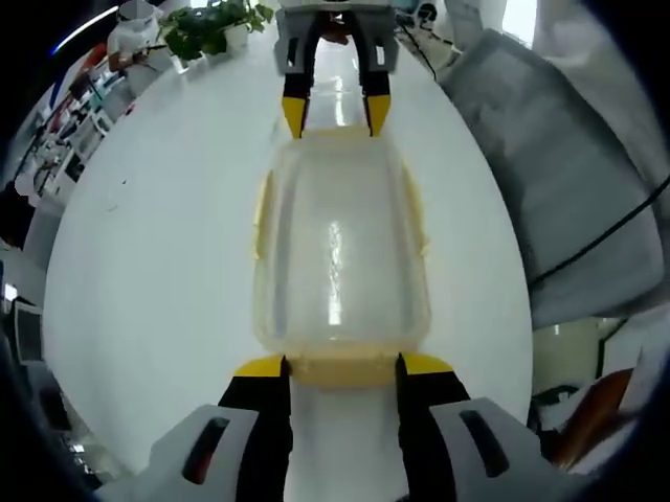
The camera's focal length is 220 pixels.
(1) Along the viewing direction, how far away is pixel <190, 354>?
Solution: 15.3 cm.
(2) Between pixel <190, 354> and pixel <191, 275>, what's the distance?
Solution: 7.6 cm.
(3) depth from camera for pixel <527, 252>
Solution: 19.1 cm.
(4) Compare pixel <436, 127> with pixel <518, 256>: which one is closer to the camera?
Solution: Pixel <518, 256>.
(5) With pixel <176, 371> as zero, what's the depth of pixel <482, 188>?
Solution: 6.3 cm.
